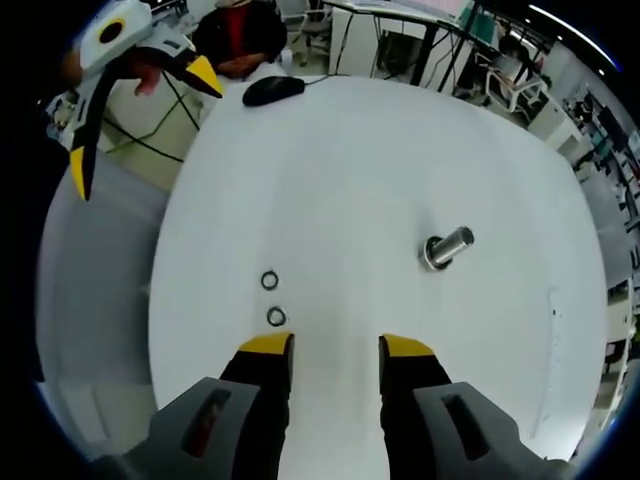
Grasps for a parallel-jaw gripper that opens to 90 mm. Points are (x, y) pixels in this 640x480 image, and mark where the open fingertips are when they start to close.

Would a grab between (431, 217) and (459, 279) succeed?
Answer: Yes

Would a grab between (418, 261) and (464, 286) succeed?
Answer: No

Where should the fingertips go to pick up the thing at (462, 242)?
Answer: [[436, 229], [457, 266]]

